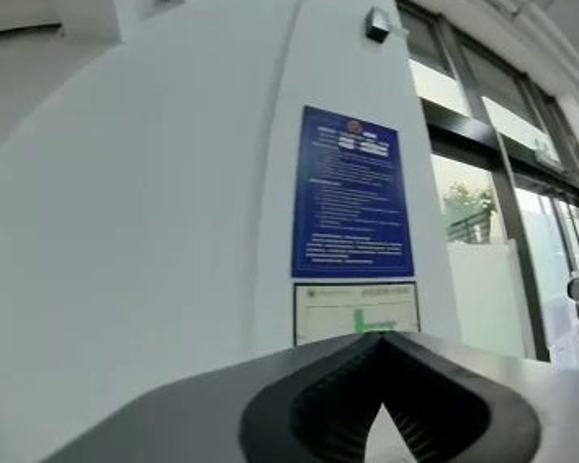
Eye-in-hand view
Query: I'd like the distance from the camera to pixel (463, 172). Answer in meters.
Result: 1.220 m
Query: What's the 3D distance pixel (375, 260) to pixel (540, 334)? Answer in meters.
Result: 1.307 m
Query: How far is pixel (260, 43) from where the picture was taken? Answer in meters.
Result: 0.692 m
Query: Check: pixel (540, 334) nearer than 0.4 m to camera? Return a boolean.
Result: False
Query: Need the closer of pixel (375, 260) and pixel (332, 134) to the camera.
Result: Pixel (375, 260)
